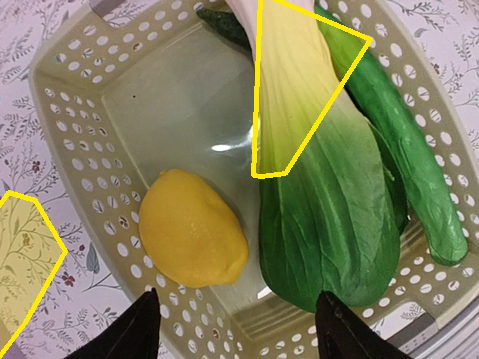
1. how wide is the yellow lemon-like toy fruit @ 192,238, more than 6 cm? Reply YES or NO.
YES
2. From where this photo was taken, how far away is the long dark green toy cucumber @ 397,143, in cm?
13.5
